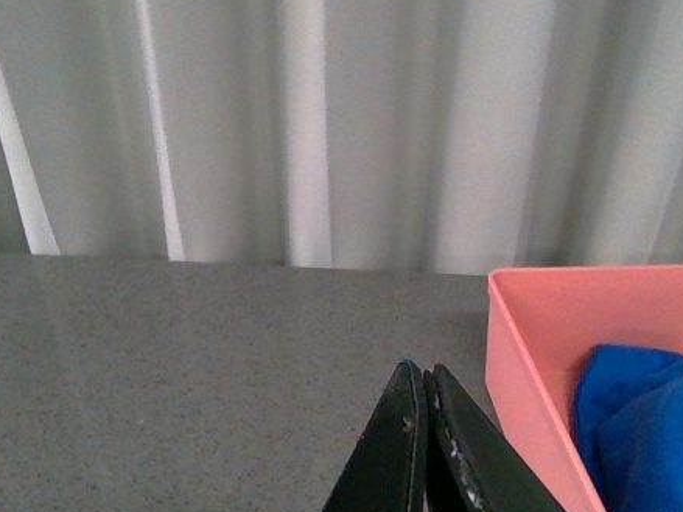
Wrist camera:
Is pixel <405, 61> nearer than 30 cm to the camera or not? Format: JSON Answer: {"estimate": false}
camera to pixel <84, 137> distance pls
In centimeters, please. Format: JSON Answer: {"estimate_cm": 66.7}
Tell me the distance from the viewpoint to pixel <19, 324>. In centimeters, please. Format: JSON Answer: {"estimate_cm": 61.4}
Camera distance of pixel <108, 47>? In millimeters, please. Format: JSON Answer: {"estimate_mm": 635}
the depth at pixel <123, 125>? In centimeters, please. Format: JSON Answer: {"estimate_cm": 68.2}
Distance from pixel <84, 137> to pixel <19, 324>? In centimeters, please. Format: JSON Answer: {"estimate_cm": 20.6}
